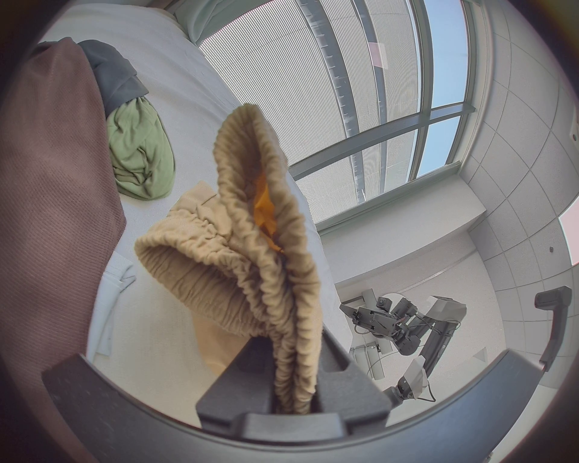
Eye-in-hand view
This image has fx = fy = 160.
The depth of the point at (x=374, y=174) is 1.71 metres.
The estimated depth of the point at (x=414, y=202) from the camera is 1.89 metres.
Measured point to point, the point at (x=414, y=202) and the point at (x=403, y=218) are 0.32 metres apart.
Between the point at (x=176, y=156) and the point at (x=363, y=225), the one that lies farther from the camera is the point at (x=363, y=225).
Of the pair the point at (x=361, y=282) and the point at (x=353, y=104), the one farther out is the point at (x=361, y=282).
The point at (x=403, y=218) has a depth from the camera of 1.91 metres.
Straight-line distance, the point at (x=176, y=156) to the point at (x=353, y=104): 1.46 metres.
